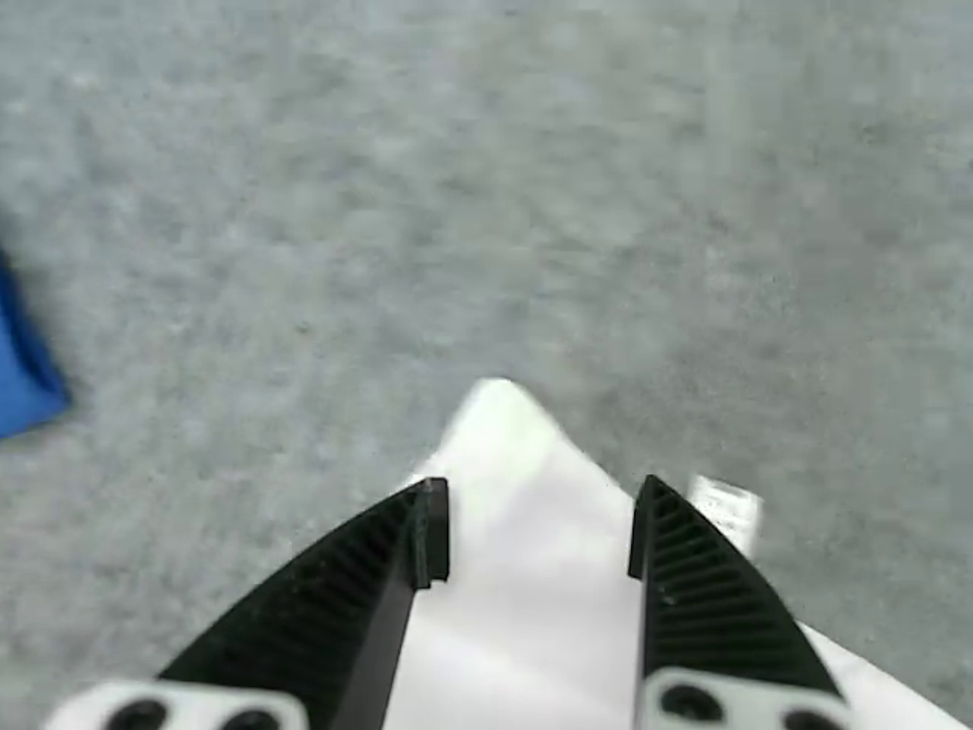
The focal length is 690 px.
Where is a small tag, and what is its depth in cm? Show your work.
Pixel: (724, 510)
Edges: (699, 475), (757, 531)
Span in the image = √((757 - 699)² + (531 - 475)²) = 81 px
Real span ≈ 1.8 cm
Depth = focal length · real span / span in the image = 690 · 1.8 / 81 = 15.3 cm
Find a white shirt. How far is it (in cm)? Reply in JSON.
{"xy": [510, 441], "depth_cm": 14.1}
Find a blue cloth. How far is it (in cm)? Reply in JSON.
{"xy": [23, 380], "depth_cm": 12.4}
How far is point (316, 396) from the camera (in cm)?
13.7
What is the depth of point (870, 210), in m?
0.15
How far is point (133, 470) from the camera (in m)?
0.14
